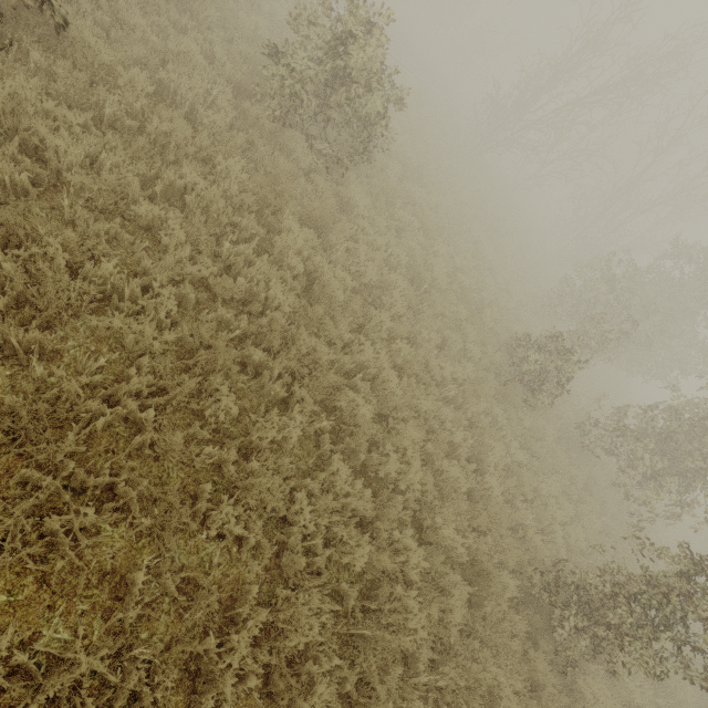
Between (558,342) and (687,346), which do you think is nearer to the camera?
(558,342)

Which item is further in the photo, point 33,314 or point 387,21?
point 387,21

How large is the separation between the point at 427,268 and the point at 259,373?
6673mm

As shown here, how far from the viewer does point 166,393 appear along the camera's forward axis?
4.00m

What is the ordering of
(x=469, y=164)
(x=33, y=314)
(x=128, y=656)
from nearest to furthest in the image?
(x=128, y=656) < (x=33, y=314) < (x=469, y=164)

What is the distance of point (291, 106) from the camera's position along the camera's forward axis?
7320 millimetres

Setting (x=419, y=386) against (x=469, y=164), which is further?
(x=469, y=164)

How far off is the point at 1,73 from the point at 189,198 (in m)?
2.21

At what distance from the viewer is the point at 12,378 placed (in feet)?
10.4

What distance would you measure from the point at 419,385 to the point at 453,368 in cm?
97

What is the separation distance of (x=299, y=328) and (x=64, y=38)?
17.6 feet

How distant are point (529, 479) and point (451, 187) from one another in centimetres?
1341

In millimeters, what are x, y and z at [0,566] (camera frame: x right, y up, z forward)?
(-2635, -1587, 2639)

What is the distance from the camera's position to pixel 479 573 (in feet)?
20.3

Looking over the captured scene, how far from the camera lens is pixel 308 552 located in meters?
4.29

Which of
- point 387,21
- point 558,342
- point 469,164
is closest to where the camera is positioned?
point 387,21

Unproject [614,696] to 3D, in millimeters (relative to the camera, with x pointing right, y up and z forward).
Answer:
(4666, -6132, 6340)

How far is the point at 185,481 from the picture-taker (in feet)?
12.1

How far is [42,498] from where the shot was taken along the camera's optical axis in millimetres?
2770

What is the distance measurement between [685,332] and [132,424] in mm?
25191

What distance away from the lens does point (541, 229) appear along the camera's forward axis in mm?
31891

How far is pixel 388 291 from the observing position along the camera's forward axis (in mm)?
7715
